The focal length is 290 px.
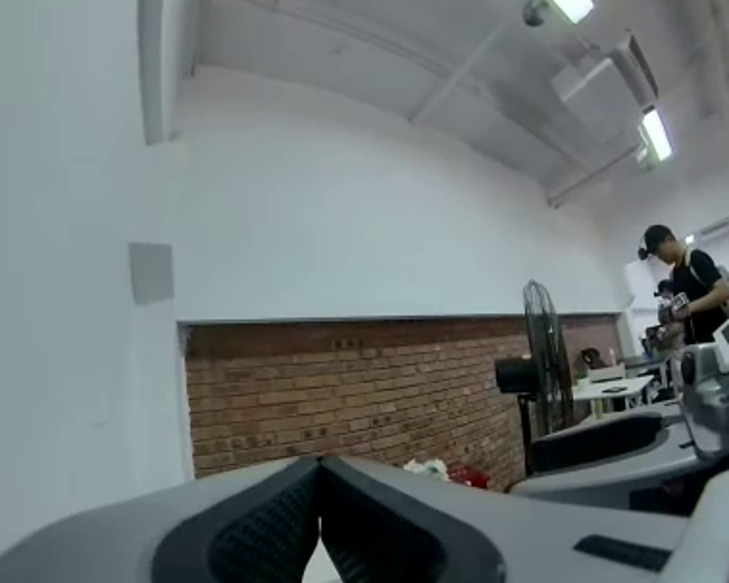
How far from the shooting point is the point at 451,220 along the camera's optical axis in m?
2.078

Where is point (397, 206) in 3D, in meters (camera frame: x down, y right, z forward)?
(-0.532, 0.211, 1.814)

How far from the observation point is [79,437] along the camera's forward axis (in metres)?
0.339

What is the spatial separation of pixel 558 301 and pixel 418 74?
2367 mm

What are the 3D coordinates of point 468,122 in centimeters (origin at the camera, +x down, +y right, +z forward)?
(-157.4, 99.8, 251.1)

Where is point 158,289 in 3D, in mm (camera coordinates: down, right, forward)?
(-17, -730, 876)

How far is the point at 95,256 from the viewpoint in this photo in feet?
1.650

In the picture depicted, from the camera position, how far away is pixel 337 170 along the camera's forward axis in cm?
166.5

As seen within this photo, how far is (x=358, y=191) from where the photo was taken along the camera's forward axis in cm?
168.7

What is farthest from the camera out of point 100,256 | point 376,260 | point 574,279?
point 574,279

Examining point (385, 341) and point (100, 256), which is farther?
point (385, 341)

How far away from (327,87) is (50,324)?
2268 mm

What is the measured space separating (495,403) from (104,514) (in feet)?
7.289

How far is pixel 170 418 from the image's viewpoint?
2.578ft

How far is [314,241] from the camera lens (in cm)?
140.1

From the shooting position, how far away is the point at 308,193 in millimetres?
1491

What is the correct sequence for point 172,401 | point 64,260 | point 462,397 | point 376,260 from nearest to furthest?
point 64,260 < point 172,401 < point 376,260 < point 462,397

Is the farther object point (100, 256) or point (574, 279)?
point (574, 279)

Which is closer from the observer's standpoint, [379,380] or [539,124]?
[379,380]

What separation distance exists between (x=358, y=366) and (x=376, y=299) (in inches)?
14.09

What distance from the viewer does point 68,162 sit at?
0.340 metres

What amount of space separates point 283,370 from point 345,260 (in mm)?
619

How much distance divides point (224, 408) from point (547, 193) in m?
4.374
